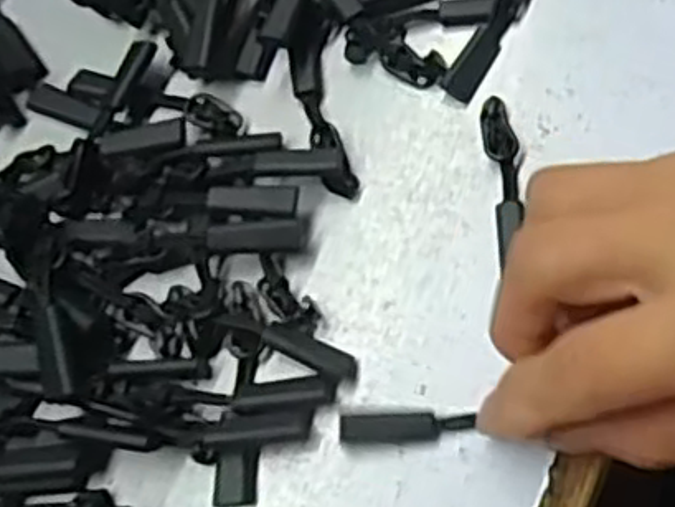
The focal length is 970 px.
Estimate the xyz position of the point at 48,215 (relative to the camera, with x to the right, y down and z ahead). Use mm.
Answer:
(-76, -12, 297)

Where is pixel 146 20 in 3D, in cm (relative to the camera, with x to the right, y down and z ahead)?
(-5.5, -7.2, 31.4)

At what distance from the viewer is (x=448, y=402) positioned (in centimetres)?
25.6

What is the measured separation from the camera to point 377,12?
0.30m

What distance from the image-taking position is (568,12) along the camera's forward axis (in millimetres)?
289

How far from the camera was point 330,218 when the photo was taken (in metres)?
0.28

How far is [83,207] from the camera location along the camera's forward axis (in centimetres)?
29.9

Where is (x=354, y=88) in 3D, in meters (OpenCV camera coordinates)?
(0.006, -0.051, 0.298)

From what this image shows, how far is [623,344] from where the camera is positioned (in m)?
0.20

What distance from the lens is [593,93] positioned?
278 mm

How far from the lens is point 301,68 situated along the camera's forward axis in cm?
29.9

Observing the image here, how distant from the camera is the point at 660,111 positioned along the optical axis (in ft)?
0.89
